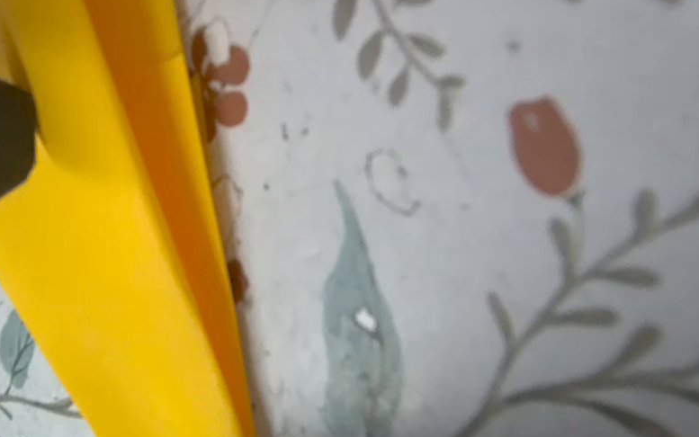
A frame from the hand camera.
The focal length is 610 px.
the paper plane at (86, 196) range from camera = 4.1 in
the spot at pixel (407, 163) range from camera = 2.9 in
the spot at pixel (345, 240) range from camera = 3.2 in
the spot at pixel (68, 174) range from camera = 4.2 in
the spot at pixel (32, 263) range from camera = 4.7 in
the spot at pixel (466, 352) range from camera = 2.9 in
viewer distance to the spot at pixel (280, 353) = 3.5 in
